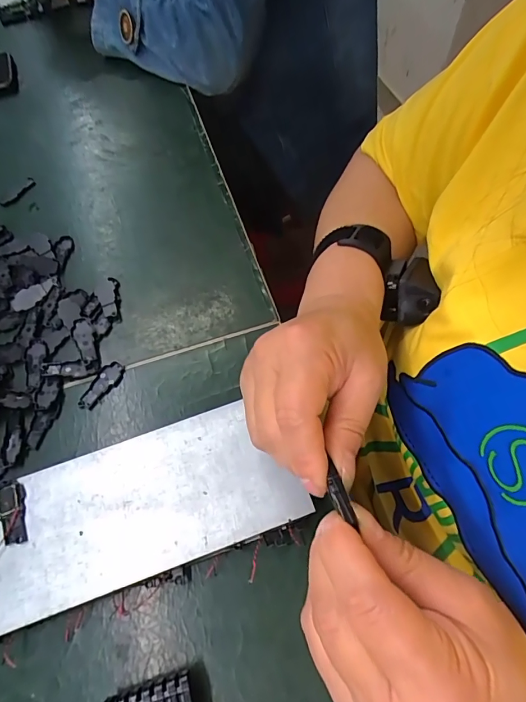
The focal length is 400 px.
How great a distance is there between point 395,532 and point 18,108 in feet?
1.925

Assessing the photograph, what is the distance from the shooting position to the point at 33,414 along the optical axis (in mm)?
286

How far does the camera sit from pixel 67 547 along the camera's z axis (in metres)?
0.234

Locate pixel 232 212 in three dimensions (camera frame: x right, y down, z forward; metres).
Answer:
(-0.028, -0.126, 0.364)

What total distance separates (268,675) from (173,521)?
9.0 cm

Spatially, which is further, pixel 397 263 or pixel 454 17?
pixel 454 17

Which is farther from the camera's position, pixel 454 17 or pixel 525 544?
pixel 454 17

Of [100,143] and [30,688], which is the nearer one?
[30,688]

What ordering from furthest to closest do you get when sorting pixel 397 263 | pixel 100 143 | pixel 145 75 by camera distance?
pixel 145 75
pixel 100 143
pixel 397 263

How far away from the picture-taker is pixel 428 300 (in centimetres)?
26.2

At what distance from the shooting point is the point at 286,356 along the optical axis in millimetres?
193

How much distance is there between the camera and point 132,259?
35.0 centimetres

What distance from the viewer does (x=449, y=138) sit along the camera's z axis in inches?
9.94

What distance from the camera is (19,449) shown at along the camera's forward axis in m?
0.274

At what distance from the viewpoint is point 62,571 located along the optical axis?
0.229 m

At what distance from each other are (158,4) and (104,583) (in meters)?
0.516

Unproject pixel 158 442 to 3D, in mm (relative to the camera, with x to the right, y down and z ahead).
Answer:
(-66, 57, 257)

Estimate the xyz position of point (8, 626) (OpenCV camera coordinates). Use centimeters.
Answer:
(-13.4, 14.5, 21.9)

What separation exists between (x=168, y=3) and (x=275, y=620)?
0.543 m

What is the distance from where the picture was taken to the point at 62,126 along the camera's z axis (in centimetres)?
44.3

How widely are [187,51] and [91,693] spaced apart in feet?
1.779

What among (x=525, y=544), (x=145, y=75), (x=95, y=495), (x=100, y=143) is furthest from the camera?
(x=145, y=75)

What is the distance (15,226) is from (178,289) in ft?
0.586
